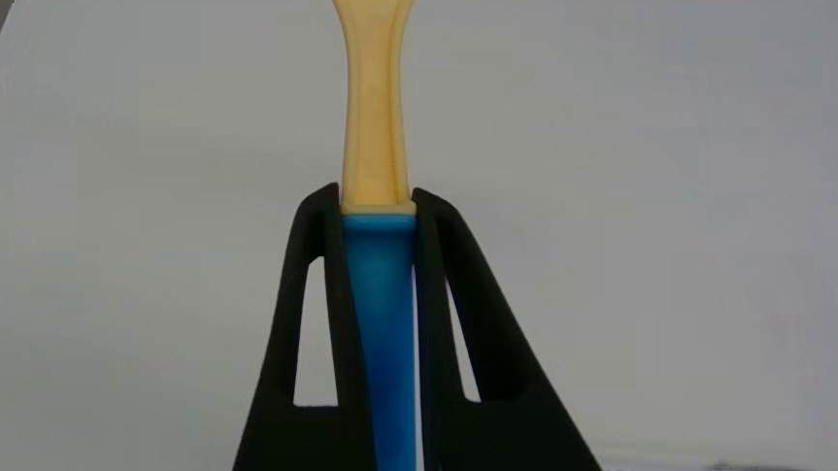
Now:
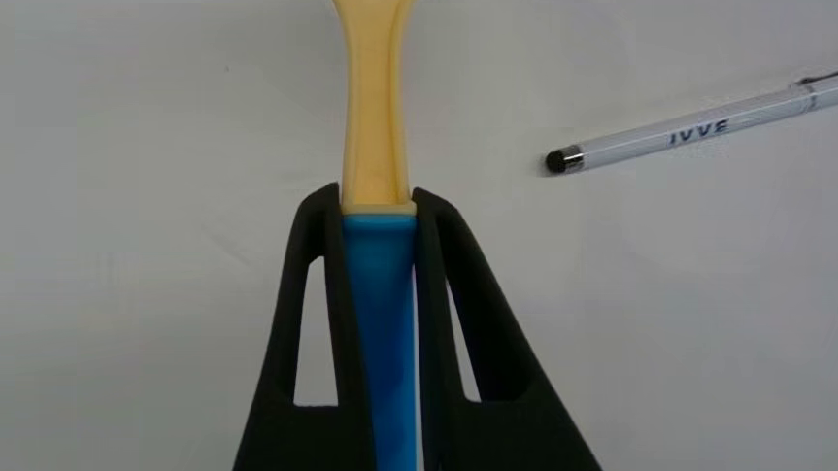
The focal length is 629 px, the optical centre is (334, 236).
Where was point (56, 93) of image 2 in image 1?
[200, 300]
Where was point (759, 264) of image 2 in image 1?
out of view
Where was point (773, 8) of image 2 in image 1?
[706, 401]
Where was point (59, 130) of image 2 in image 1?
[194, 324]
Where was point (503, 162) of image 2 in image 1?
hidden
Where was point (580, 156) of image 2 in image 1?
hidden
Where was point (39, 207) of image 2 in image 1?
[165, 368]
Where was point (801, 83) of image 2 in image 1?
[713, 465]
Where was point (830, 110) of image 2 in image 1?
out of view
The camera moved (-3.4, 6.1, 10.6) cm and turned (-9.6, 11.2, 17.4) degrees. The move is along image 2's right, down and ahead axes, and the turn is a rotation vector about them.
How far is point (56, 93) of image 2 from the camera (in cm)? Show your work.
In image 1: (200, 300)
Lens distortion: small
Without the rotation = (200, 300) rotated by (9.6, -11.2, -17.4) degrees = (79, 255)
Parallax in y = 255 - 93 = 162 px
Pixels from centre = 255 - 236 = 19 px
Depth = (focal length × move down - pixels from centre × move ahead) / parallax = (629 × 6.1 - 19 × 10.6) / 162 = (3836.9 - 201.4) / 162 = 3635.5 / 162 = 22.4 cm
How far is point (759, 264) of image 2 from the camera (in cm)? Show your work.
In image 1: out of view, so can't triangulate
Estimated depth ≈ 21.7 cm
